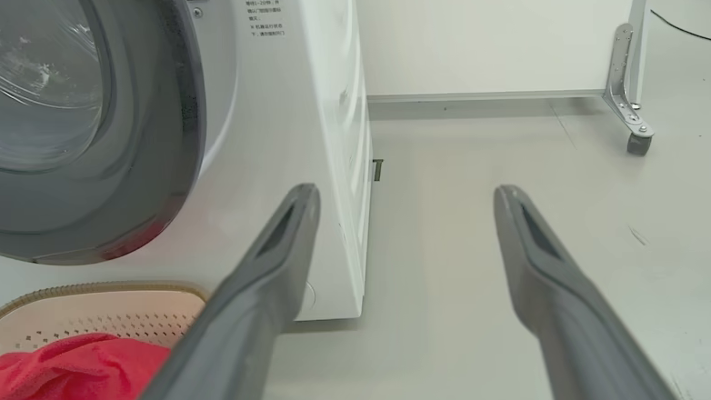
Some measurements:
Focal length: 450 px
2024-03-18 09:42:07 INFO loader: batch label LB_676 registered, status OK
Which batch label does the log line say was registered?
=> LB_676
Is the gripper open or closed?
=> The gripper is open.
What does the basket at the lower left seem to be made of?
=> It seems to be made of plastic.
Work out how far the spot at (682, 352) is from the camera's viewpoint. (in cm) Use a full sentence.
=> In this image, the depth of the spot at (682, 352) is roughly 52.2 cm.
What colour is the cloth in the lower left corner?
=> The cloth is red.
